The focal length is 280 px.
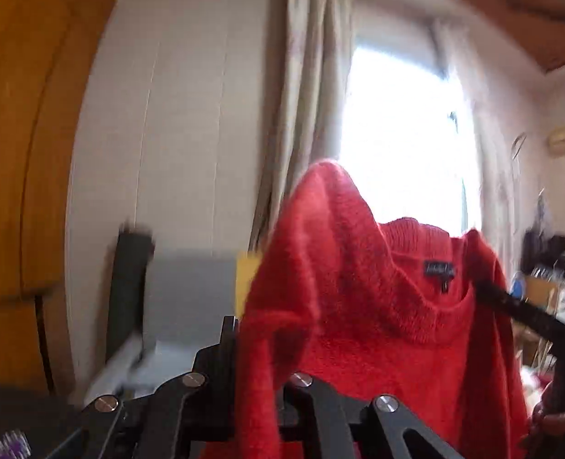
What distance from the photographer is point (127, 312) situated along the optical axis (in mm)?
1020

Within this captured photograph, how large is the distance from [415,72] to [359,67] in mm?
498

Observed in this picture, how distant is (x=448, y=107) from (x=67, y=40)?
8.087 feet

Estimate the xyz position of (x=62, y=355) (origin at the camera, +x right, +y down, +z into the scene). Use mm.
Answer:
(-1047, 608, 957)

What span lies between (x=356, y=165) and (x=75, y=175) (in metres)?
1.545

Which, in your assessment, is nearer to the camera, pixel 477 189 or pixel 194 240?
pixel 194 240

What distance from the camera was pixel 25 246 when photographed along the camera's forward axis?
0.769 meters

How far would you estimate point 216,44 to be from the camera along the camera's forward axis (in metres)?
1.340

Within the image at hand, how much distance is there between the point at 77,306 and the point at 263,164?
4.001 ft

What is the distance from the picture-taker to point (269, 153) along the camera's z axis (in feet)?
4.434

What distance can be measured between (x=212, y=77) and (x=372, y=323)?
1523mm

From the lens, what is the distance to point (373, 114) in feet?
5.300

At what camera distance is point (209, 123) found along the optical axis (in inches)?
51.93

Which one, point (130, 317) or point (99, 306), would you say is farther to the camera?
point (99, 306)

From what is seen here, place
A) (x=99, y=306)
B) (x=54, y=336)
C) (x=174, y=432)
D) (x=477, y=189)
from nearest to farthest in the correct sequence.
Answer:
(x=174, y=432) → (x=54, y=336) → (x=99, y=306) → (x=477, y=189)

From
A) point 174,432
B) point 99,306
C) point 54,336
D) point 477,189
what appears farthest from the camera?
point 477,189

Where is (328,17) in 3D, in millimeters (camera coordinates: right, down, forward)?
(317, -1249, 1312)

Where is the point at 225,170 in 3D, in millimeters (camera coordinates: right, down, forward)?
(-269, -288, 1328)

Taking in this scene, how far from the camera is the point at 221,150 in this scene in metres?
1.327

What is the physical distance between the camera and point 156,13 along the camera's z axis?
1272 mm

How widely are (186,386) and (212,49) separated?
1.693 metres

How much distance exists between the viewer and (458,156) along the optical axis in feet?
5.717

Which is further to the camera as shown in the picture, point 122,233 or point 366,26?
point 366,26
